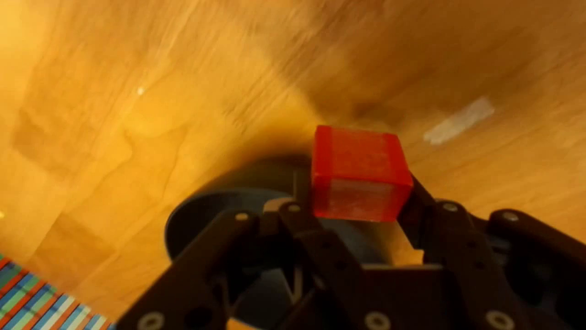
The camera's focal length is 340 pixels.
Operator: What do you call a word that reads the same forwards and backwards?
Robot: A palindrome
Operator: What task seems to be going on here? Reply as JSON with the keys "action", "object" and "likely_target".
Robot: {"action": "pick and place", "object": "red cube", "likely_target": "dark round container"}
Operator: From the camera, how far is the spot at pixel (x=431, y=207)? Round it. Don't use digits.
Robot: Thirteen centimetres.
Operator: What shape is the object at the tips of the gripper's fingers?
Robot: A cube
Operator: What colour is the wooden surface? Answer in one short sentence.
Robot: The wooden surface is a warm yellowish brown.
